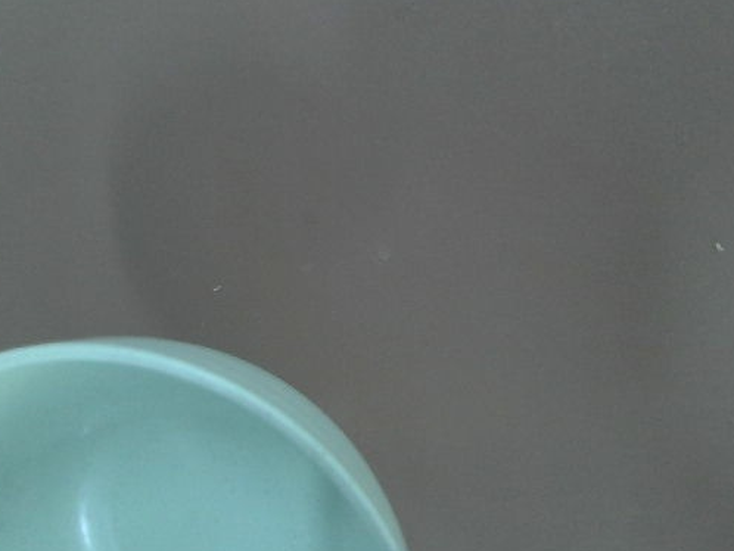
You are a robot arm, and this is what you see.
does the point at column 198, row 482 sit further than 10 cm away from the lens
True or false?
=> true
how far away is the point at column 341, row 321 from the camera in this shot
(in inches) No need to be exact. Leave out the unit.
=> 11
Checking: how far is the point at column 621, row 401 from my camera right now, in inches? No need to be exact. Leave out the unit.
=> 10
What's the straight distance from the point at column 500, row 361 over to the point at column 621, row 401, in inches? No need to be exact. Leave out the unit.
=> 2
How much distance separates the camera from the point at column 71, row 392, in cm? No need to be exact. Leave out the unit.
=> 20
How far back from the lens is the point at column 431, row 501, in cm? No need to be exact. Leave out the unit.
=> 29
